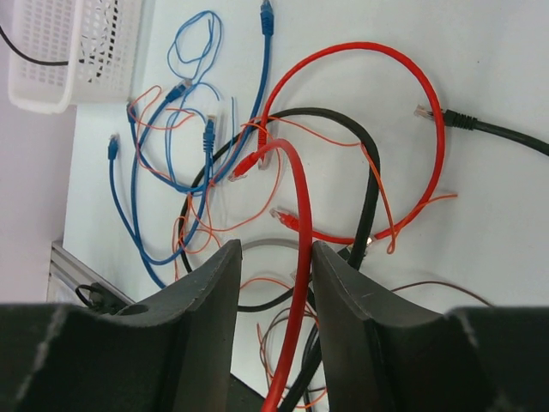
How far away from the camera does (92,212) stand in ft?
2.010

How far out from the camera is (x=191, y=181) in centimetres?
43.9

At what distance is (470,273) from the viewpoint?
0.807 feet

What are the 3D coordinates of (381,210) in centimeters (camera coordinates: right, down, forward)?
(8.8, 0.2, 28.7)

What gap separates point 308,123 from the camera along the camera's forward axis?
332 millimetres

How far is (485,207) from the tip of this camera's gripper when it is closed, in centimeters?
17.8

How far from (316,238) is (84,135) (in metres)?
0.538

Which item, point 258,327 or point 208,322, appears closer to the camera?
point 208,322

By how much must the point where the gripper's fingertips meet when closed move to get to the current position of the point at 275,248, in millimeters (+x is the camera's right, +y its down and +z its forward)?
(-1, 26, 205)

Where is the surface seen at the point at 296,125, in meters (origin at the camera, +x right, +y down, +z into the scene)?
(0.018, -0.083, 0.341)

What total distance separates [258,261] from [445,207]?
0.197 meters

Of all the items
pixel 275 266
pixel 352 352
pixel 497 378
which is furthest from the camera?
pixel 275 266

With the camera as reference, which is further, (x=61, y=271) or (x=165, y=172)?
(x=61, y=271)

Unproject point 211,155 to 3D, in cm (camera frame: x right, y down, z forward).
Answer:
(-8.0, -6.3, 40.4)

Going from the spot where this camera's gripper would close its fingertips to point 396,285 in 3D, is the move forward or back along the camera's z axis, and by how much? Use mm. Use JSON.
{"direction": "forward", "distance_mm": 129}

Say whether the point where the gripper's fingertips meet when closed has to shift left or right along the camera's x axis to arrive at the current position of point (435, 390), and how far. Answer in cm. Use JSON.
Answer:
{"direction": "right", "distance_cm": 1.9}

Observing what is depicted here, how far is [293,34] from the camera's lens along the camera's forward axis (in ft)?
1.127

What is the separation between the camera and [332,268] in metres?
0.105

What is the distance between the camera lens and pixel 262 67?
361 millimetres

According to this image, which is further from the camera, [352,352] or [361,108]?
[361,108]

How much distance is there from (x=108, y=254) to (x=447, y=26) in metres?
0.576

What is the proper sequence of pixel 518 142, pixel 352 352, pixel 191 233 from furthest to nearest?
pixel 191 233 > pixel 518 142 > pixel 352 352

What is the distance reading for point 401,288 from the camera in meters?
0.273

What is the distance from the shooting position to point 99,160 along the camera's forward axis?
597 mm

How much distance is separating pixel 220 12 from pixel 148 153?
22.0 centimetres

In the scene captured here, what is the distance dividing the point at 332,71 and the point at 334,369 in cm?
28.8

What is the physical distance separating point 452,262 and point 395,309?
0.211m
